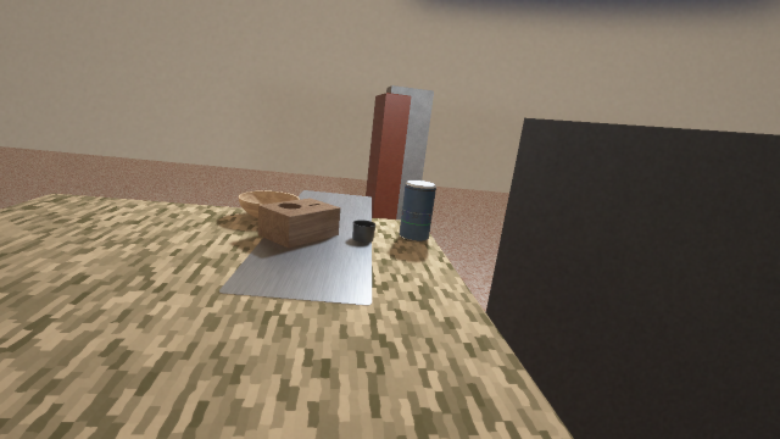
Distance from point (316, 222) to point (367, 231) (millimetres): 102
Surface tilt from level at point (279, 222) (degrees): 90
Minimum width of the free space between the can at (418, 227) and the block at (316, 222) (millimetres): 132
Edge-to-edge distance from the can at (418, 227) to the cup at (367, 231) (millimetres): 62
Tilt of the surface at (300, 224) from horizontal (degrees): 90
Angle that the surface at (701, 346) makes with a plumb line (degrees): 0
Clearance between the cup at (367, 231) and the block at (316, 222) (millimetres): 28
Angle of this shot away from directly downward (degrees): 75
